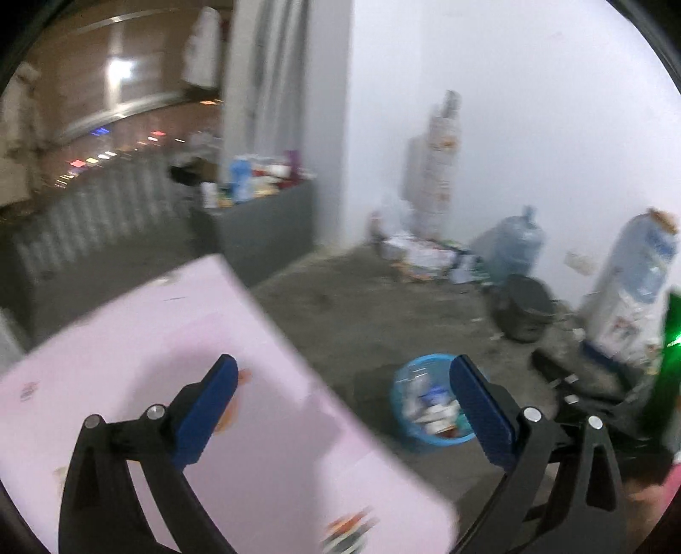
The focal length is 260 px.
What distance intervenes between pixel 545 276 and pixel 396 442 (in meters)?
1.297

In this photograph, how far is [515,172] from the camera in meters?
1.090

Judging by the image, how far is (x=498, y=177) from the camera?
46.15 inches

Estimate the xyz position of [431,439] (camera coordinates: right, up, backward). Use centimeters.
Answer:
(20.9, -34.6, -50.1)

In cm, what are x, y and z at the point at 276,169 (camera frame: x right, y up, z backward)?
(-30.5, 56.5, -114.9)

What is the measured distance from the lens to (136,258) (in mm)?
1479

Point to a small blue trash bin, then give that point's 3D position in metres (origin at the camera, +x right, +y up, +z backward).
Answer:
(430,439), at (0.206, -0.346, -0.501)

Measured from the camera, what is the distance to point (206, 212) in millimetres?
965

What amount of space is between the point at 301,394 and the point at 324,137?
51.00 inches

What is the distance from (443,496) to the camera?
51.3 cm

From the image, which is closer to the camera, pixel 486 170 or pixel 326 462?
pixel 326 462

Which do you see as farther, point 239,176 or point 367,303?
point 367,303

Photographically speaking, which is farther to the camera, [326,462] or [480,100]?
[480,100]

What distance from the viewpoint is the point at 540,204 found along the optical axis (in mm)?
1065

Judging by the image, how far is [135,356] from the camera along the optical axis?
30.4 centimetres

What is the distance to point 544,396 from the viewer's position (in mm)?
753

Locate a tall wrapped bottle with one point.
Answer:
(438,170)

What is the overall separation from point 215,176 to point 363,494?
1631mm

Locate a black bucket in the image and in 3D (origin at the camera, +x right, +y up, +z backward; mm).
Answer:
[528,311], at (767, -98, -867)

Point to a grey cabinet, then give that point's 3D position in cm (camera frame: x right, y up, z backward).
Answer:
[264,230], at (-34.0, 25.4, -112.8)

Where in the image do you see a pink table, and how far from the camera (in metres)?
(238, 426), 0.253 metres

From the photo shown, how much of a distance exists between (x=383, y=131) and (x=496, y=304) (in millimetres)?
1103
